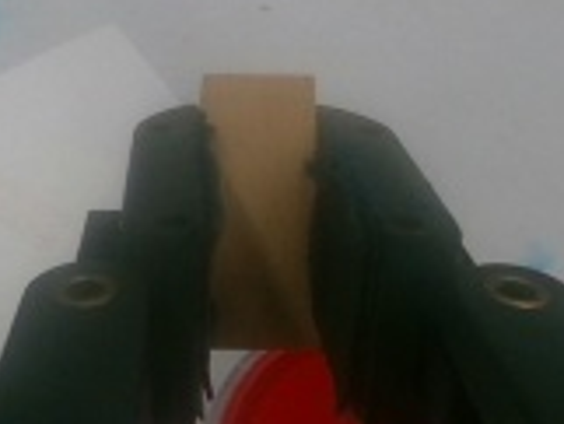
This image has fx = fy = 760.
Q: What's the depth of the small tan block seen at (257,190) in this frame (mm)?
A: ~97 mm.
Q: How far away from the viewer does point (253,219) sit (mm)?
A: ~97 mm.
Q: Depth estimate for point (390,247), please. I need it in mm.
A: ~78 mm.
Q: From where this photo was taken, how far away is point (562,141) (mm)?
A: ~255 mm.
Q: From where this photo was taken, how far away is point (355,215) (mm)?
A: ~83 mm.
Q: If you measured straight from the small tan block seen at (257,190) to point (562,141) with a ruler, what would you get (mm)?
A: ~184 mm.
